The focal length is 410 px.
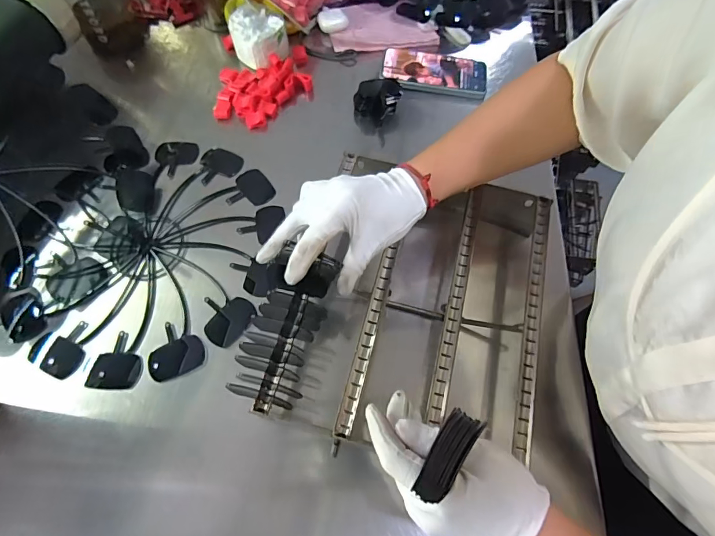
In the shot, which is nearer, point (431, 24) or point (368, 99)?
point (368, 99)

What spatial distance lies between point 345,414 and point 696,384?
9.87 inches

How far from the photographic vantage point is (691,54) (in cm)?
24.2

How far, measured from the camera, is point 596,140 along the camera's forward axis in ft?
1.208

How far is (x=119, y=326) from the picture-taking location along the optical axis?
45.9 cm

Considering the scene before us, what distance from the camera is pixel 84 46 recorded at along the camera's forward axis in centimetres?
64.3

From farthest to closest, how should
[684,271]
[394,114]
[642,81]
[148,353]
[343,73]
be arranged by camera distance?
1. [343,73]
2. [394,114]
3. [148,353]
4. [642,81]
5. [684,271]

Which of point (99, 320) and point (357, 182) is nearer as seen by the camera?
point (357, 182)

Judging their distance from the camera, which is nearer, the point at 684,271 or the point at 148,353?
the point at 684,271

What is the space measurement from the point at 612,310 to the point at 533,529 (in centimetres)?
16.2

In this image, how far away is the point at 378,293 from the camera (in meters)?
0.412

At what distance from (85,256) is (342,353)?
0.330 m

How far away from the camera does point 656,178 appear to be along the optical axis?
0.282 meters

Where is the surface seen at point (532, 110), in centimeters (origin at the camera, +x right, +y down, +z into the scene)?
(16.4, -14.8, 38.3)

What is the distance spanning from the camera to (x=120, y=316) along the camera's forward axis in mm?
465

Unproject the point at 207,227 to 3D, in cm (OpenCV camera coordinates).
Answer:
(-18.7, -5.0, 51.2)

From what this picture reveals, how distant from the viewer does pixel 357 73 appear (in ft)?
2.200

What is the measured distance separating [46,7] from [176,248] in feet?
1.185

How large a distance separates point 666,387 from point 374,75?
0.600m

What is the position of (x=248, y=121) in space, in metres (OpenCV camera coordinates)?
(-0.155, -0.209, 0.582)

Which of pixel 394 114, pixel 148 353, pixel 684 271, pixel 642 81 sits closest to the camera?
pixel 684 271

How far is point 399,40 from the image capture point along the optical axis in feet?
2.178

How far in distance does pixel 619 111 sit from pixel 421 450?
0.983 ft
